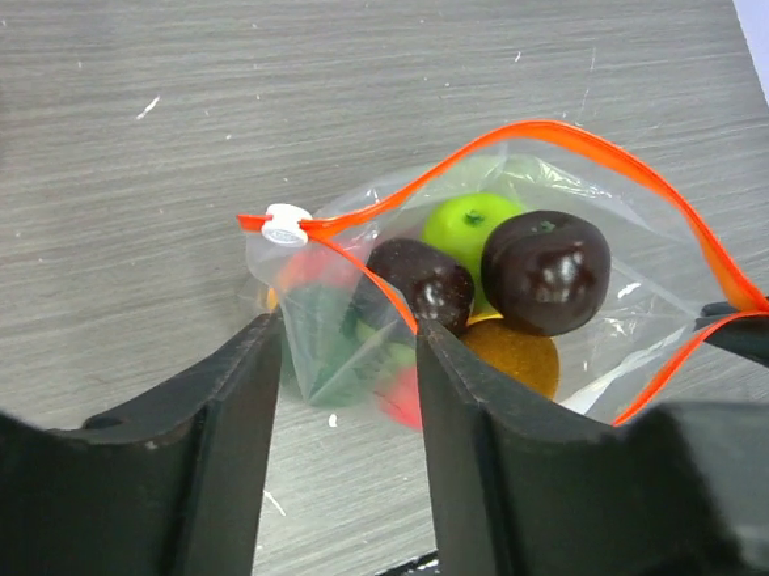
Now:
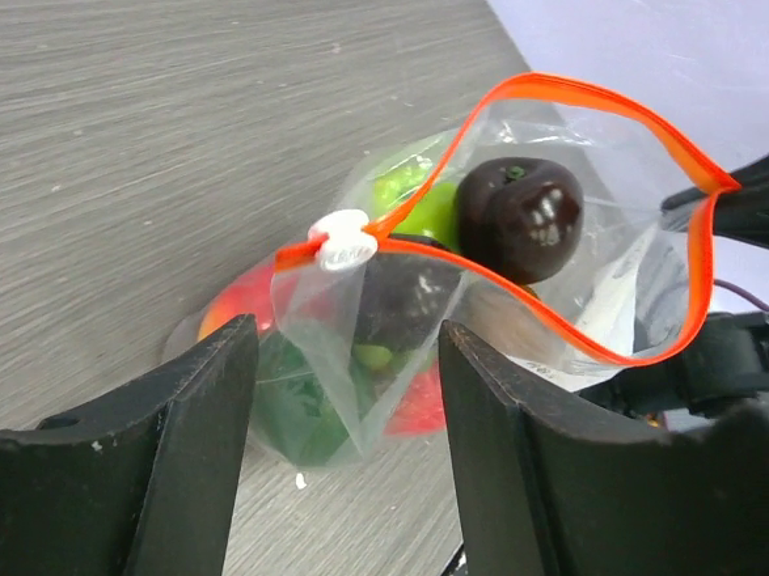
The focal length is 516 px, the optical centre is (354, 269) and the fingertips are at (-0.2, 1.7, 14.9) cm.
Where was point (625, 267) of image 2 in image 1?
[646, 356]
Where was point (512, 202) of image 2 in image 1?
[528, 251]
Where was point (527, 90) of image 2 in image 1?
[547, 135]
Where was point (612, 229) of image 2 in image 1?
[657, 317]
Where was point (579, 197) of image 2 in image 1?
[602, 267]
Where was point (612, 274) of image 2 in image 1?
[636, 358]
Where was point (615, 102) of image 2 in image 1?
[644, 175]
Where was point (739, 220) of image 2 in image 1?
[768, 347]
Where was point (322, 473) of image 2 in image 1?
[353, 423]
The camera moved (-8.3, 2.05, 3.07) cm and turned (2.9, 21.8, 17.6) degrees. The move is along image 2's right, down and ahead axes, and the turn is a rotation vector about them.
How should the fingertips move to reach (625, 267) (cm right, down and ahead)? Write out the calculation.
In image 1: (646, 356)
Lens distortion: small
With the camera's turn undone = (646, 356) rotated by (-2.9, -21.8, -17.6) degrees = (441, 316)
Disparity in x = 441 − 625 = -184 px
Pixels from centre = 441 − 354 = 87 px
Depth = (focal length × move right − pixels from centre × move ahead) ÷ disparity = (516 × (-8.3) − 87 × 3.07) ÷ (-184) = (-4282.8 − 267.09) ÷ (-184) = -4549.89 ÷ (-184) = 24.7 cm
Right of the camera = (x − centre x) × depth ÷ focal length = (625 − 354) × 24.7 ÷ 516 = 13.0 cm
Down from the camera = (y − centre y) × depth ÷ focal length = (267 − 269) × 24.7 ÷ 516 = -0.1 cm
From the fingertips = (right, down, depth) − fingertips = (13.0, -0.1, 24.7) − (-0.2, 1.7, 14.9) = (13.2, -1.8, 9.8) cm
Is that point where the fingertips would close? no
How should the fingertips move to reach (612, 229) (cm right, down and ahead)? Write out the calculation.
In image 1: (657, 317)
Lens distortion: small
With the camera's turn undone = (657, 317) rotated by (-2.9, -21.8, -17.6) degrees = (439, 281)
Disparity in x = 439 − 612 = -173 px
Pixels from centre = 439 − 354 = 85 px
Depth = (focal length × move right − pixels from centre × move ahead) ÷ disparity = (516 × (-8.3) − 85 × 3.07) ÷ (-173) = (-4282.8 − 260.95) ÷ (-173) = -4543.75 ÷ (-173) = 26.3 cm
Right of the camera = (x − centre x) × depth ÷ focal length = (612 − 354) × 26.3 ÷ 516 = 13.2 cm
Down from the camera = (y − centre y) × depth ÷ focal length = (229 − 269) × 26.3 ÷ 516 = -2.0 cm
From the fingertips = (right, down, depth) − fingertips = (13.2, -2.0, 26.3) − (-0.2, 1.7, 14.9) = (13.4, -3.7, 11.4) cm
Is that point where the fingertips would close? no
